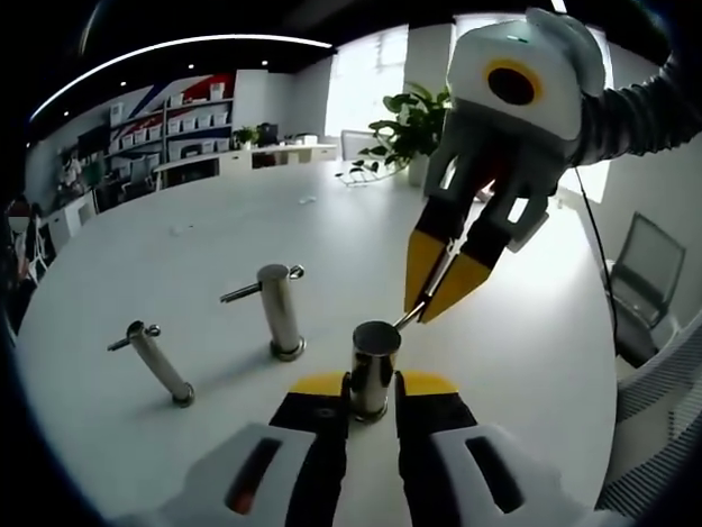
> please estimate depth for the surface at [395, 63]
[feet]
About 7.9 feet
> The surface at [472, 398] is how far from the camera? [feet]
About 0.4 feet
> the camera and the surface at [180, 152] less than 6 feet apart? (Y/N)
N
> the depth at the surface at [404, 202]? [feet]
About 1.7 feet
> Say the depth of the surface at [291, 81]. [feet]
About 13.9 feet
